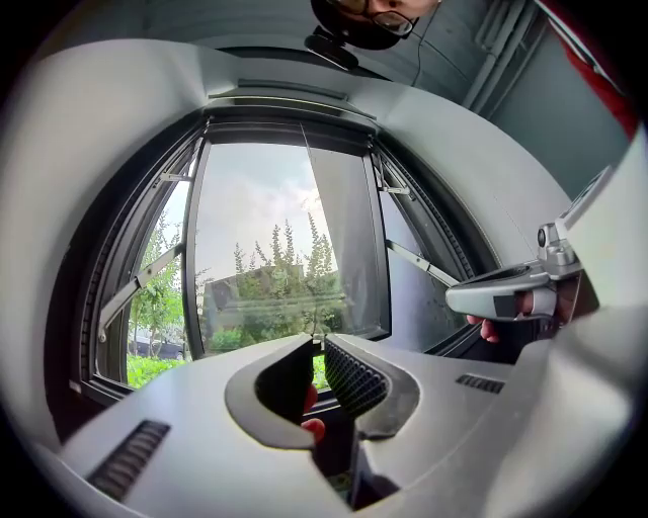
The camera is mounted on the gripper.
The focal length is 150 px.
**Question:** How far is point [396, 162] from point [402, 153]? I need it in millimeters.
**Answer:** 62

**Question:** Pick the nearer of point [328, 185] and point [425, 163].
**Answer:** point [425, 163]

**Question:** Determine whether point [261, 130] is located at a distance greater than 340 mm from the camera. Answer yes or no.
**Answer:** yes

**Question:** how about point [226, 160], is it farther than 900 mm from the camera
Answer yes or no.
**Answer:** no

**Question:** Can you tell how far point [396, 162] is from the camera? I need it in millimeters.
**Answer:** 435

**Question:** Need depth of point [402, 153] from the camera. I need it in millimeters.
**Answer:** 441

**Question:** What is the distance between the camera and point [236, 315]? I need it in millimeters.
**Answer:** 422

